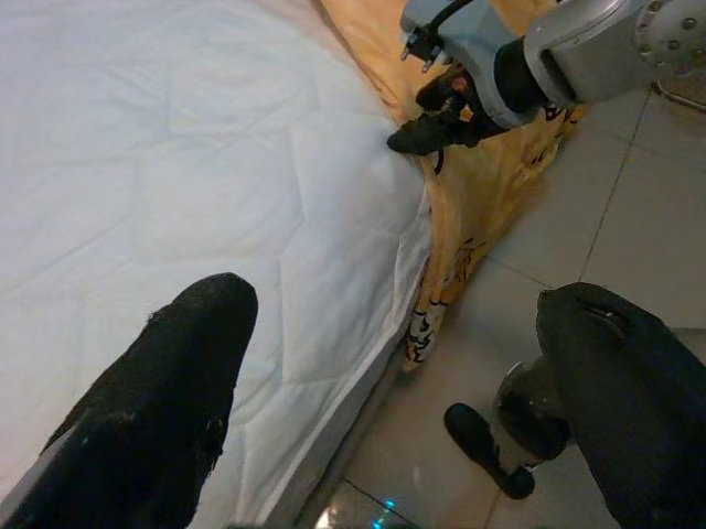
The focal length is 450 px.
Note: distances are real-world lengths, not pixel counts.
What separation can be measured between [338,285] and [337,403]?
93mm

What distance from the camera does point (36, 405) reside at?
0.790 feet

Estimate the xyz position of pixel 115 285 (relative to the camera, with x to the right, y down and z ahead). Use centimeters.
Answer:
(-15.2, 1.2, 27.5)

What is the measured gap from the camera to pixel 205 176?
31.7 cm

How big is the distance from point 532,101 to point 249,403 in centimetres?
26.0

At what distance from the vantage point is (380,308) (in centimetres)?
36.3

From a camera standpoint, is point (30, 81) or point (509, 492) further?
point (509, 492)

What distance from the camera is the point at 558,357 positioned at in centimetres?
8.7

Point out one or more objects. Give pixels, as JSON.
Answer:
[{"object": "tiled floor", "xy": [575, 222]}]

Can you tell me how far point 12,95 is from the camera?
0.348 m

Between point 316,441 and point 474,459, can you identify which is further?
point 474,459

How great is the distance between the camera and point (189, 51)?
378mm

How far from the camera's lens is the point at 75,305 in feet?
0.876

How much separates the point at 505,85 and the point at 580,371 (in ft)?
0.799

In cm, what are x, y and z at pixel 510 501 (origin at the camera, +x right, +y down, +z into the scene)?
(25.7, 40.6, 76.8)

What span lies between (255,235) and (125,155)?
0.118 meters

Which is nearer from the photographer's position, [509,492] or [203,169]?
[203,169]

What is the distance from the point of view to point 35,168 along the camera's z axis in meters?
0.314
